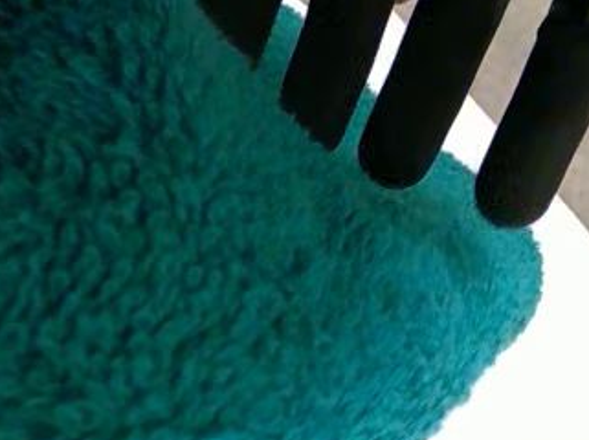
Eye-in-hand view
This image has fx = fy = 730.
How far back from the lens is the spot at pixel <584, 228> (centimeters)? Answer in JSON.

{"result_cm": 63.3}

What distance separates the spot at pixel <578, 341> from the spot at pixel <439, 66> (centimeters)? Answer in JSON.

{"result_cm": 26.1}

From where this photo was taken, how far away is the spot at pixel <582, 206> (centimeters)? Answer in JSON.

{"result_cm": 65.2}

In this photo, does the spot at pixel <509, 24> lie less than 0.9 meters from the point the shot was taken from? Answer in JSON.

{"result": true}

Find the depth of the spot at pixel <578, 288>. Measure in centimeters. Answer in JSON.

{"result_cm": 43.9}

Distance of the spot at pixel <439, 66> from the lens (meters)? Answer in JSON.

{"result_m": 0.133}

